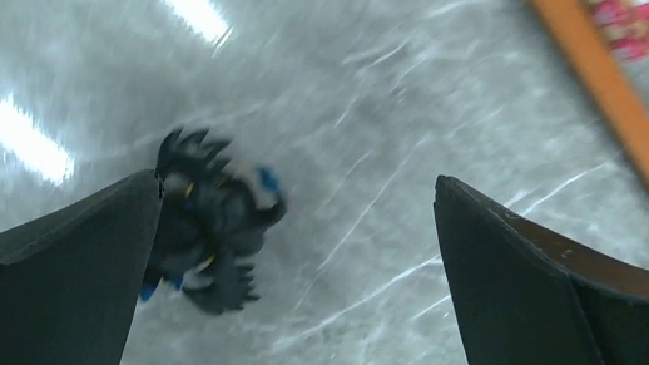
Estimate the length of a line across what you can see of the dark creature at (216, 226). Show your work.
Physical span: about 8.1 cm
Endpoints: (206, 312), (227, 142)
Apparent span = sqrt((227 - 206)^2 + (312 - 142)^2) = 171 px
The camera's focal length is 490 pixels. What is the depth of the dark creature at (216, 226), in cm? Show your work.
Depth = focal length * physical span / apparent span = 490 * 8.1 / 171 = 23.2 cm
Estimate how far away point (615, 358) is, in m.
0.06
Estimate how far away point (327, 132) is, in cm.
26.1
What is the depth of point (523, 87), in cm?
30.0
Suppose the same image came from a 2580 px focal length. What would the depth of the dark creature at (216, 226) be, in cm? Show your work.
Depth = focal length * physical span / apparent span = 2580 * 8.1 / 171 = 122.2 cm
